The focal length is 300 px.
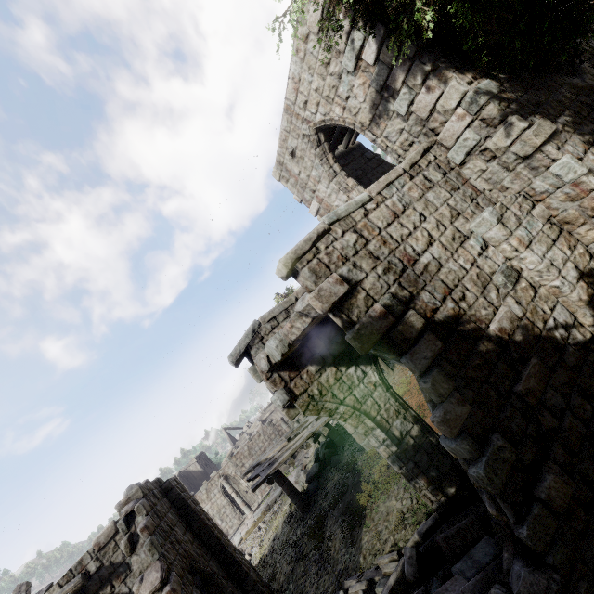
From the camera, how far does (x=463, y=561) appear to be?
17.6 ft

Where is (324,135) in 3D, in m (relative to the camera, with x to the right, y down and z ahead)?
(0.84, -4.96, 9.15)

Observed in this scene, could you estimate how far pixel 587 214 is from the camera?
566 cm

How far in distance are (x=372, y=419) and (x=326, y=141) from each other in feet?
26.7

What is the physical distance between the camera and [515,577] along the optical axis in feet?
12.9

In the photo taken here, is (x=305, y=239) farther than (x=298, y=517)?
No

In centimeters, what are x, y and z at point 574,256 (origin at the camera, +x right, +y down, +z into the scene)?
(538, -78, 575)

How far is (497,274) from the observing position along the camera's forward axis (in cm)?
557

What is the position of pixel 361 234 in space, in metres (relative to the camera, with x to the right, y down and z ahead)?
(1.18, -1.15, 5.45)

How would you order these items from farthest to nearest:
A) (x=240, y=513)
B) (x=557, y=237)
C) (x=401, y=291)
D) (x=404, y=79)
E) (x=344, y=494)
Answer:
(x=240, y=513), (x=344, y=494), (x=404, y=79), (x=557, y=237), (x=401, y=291)

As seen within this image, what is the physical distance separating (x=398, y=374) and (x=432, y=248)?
1118 cm

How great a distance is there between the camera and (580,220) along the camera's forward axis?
578 cm

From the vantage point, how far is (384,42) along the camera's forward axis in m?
6.25

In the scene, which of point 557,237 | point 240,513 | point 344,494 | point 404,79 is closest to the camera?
point 557,237

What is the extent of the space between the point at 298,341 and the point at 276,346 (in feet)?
1.61

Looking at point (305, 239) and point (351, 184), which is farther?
point (351, 184)

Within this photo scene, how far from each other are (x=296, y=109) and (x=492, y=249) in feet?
22.6

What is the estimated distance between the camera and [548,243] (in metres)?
5.75

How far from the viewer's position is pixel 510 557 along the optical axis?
4258mm

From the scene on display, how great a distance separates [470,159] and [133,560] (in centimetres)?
1236

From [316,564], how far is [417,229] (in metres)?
12.3

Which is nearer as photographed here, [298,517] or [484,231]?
[484,231]

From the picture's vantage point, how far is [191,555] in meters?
8.95
